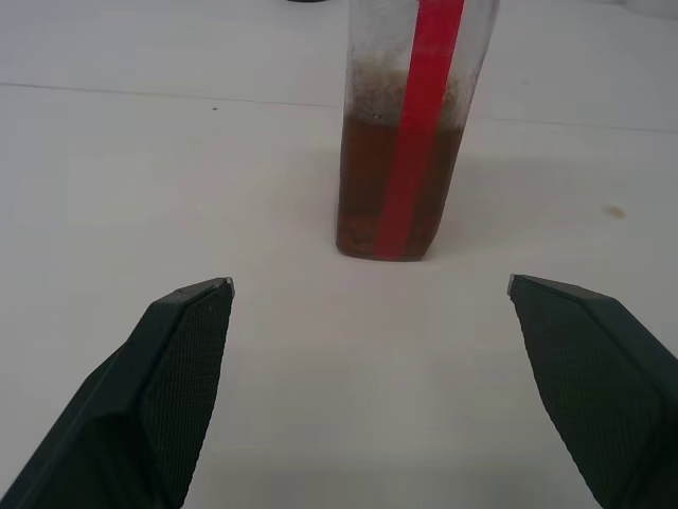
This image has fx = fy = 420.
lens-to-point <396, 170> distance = 157 millimeters
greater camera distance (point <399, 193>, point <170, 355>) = point <399, 193>
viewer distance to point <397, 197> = 164 millimeters
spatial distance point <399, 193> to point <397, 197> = 2 millimeters
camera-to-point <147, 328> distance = 70 millimeters
